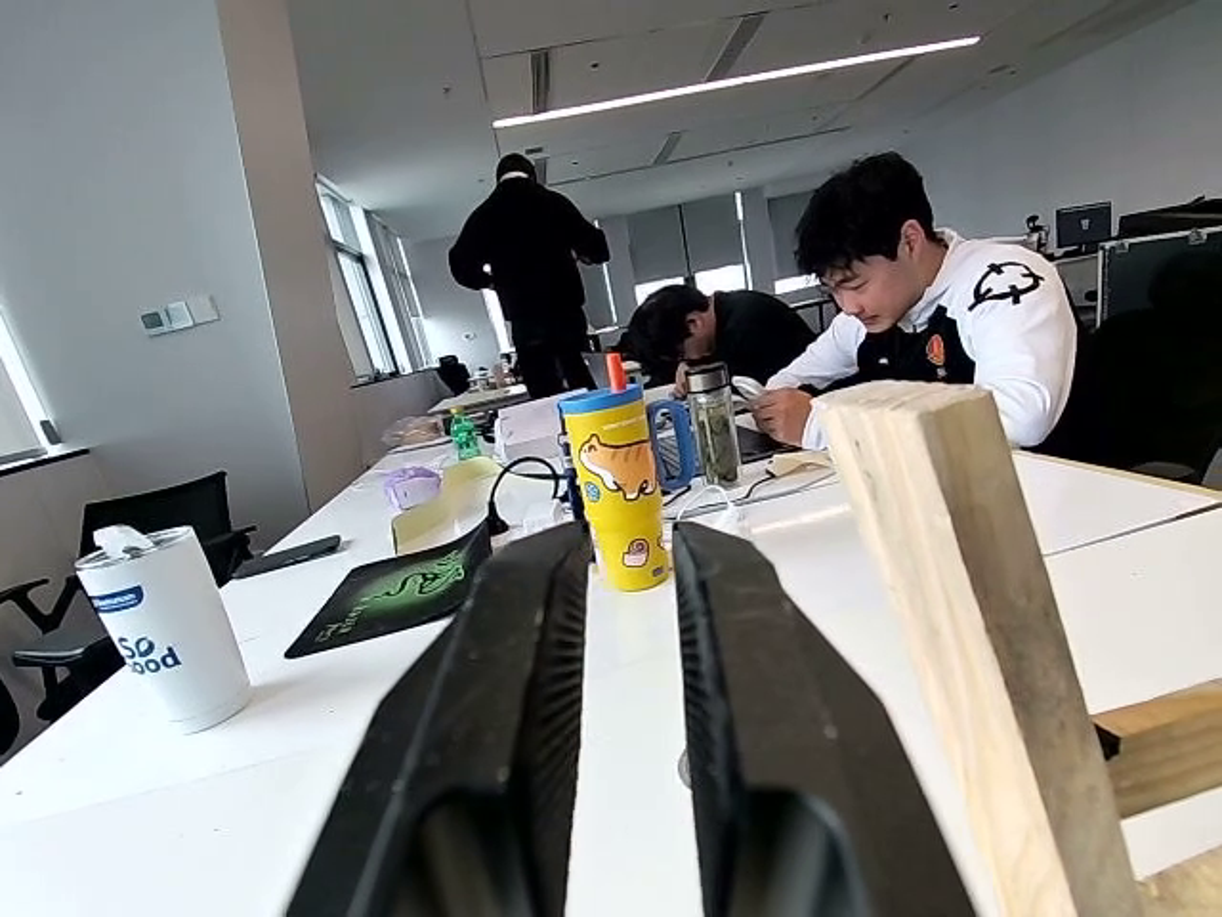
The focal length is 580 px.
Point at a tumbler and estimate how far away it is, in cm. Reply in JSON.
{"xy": [621, 480], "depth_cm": 56.2}
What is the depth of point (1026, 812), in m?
0.125
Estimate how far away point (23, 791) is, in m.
0.463
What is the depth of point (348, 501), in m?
1.333
